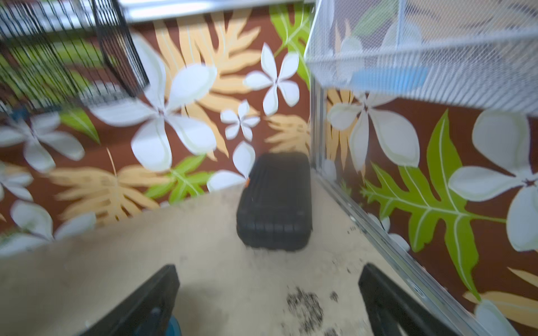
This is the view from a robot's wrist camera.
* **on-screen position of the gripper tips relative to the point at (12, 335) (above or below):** above
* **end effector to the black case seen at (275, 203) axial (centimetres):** 22.6
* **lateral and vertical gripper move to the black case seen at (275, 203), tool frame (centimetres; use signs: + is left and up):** (-1.1, -12.7)
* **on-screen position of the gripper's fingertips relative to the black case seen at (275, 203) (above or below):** below
